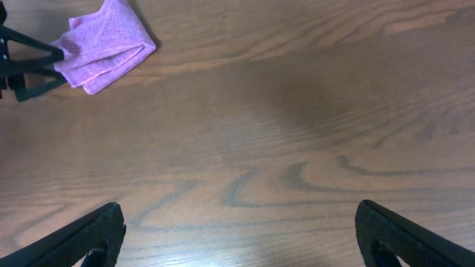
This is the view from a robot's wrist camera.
<question>Up or down, and how much, to bring the fingers in line with the purple cloth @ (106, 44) in the wrist camera picture in centimetres? Just the number. Positive means up.</question>
<answer>4.0</answer>
<question>After going 48 centimeters forward, am I still short of the purple cloth? Return a boolean.</question>
<answer>false</answer>
<question>is the purple cloth more right than the gripper fingers
Return a boolean.</question>
<answer>false</answer>
